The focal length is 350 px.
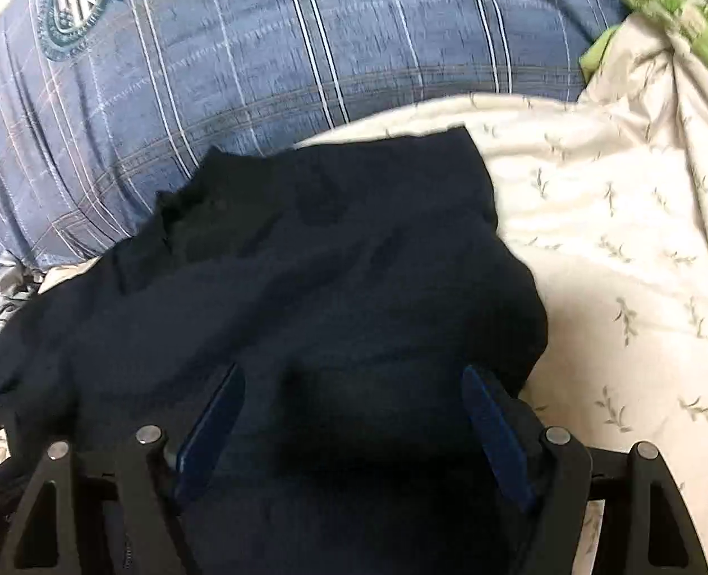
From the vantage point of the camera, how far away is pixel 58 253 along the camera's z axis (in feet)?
1.202

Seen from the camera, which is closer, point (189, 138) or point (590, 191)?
point (590, 191)

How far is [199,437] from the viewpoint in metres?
0.076

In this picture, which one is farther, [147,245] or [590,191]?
[147,245]

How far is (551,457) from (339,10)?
32.9cm

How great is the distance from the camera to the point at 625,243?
0.535 ft

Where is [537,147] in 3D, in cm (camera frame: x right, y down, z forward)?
(13.3, -10.0, 20.8)

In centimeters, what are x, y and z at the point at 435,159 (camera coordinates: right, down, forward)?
(5.3, -8.2, 20.6)

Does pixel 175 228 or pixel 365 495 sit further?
pixel 175 228

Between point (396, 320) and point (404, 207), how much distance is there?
0.075 m

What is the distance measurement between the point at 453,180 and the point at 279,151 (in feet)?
0.593

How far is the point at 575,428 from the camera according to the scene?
0.124 meters

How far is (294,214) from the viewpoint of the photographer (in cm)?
22.2

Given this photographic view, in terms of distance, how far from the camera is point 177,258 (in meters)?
0.252

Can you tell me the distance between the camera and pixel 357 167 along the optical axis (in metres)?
0.227

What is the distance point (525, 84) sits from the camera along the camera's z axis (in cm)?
25.3

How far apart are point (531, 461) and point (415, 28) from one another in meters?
0.310

